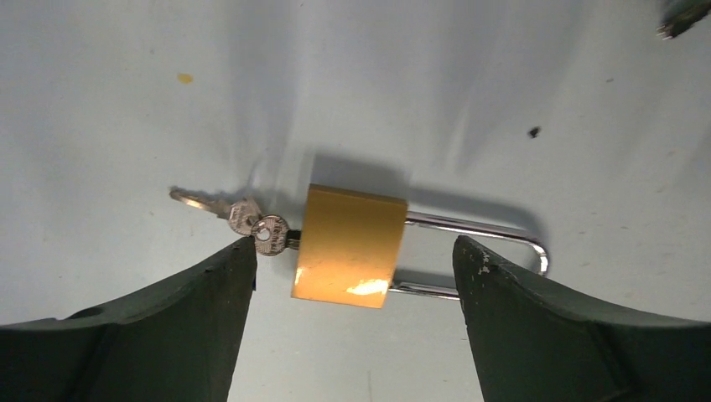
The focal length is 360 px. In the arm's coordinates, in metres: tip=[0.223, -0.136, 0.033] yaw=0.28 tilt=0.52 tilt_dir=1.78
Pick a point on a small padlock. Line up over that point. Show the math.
Small padlock: pixel (356, 221)
Spot straight below the gripper: (353, 233)
Offset right in the image ≈ 0.002 m
Offset up in the image ≈ 0.006 m
Image right, in the arm's axes = (cos(yaw), sin(yaw)) = (cos(0.28), sin(0.28)) = (0.961, 0.276)
Image up, in the arm's axes = (-sin(yaw), cos(yaw)) = (-0.276, 0.961)
Move = offset right × image right + offset up × image up = 0.002 × (0.961, 0.276) + 0.006 × (-0.276, 0.961) = (0.000, 0.006) m
Goal = tip + move = (0.223, -0.136) + (0.000, 0.006) = (0.223, -0.130) m
Length of the move = √(0.000² + 0.006²) = 0.006 m
Lined up already (within 0.02 m)? 0.006 < 0.02, so yes
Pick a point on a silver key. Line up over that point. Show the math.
Silver key: pixel (241, 213)
Spot straight below the gripper: (353, 233)
Offset right in the image ≈ -0.052 m
Offset up in the image ≈ 0.006 m
Image right, in the arm's axes = (cos(yaw), sin(yaw)) = (cos(0.28), sin(0.28)) = (0.961, 0.276)
Image up, in the arm's axes = (-sin(yaw), cos(yaw)) = (-0.276, 0.961)
Move = offset right × image right + offset up × image up = -0.052 × (0.961, 0.276) + 0.006 × (-0.276, 0.961) = (-0.052, -0.009) m
Goal = tip + move = (0.223, -0.136) + (-0.052, -0.009) = (0.171, -0.145) m
Length of the move = √((-0.052)² + (-0.009)²) = 0.053 m
Lined up already (within 0.02 m)? 0.053 ≥ 0.02, so no
